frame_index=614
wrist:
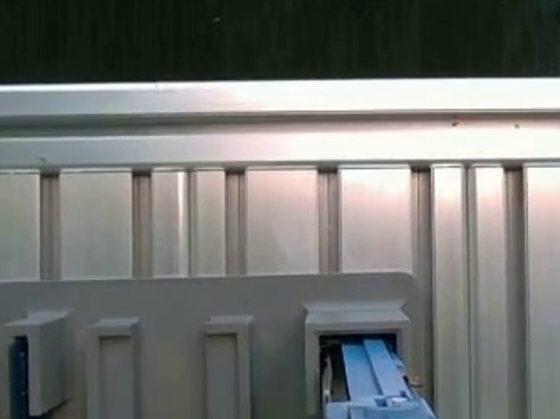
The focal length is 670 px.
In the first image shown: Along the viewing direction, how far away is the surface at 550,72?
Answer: 1080mm
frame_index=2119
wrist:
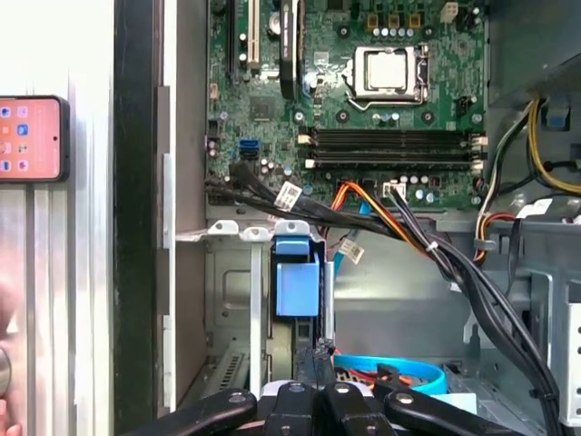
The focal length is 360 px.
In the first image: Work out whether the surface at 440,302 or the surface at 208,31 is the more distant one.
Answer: the surface at 208,31
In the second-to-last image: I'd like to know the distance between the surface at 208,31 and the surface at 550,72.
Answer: 579mm
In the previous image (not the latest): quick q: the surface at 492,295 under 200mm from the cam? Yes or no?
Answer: no
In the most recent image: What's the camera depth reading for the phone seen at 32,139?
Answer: 325mm
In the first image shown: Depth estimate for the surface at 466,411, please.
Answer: 273mm
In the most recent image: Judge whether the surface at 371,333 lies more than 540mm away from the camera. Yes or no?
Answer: no
